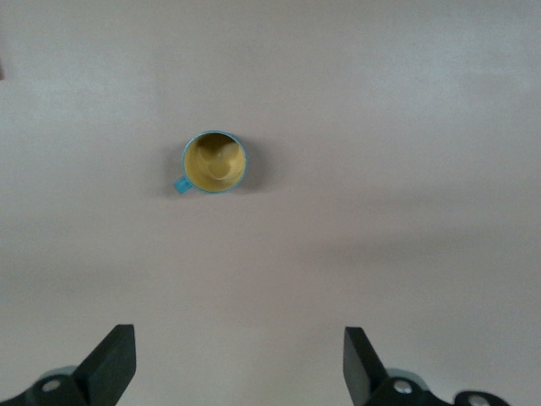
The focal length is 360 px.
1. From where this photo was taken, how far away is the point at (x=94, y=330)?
59.2 cm
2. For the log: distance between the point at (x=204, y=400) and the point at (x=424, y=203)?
51.6 cm
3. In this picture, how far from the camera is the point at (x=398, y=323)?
62.2 cm
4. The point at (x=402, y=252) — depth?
59.2 cm
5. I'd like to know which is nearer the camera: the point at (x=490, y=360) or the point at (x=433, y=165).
The point at (x=433, y=165)
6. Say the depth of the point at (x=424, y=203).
57.6 cm
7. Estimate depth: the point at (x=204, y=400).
63.4 cm
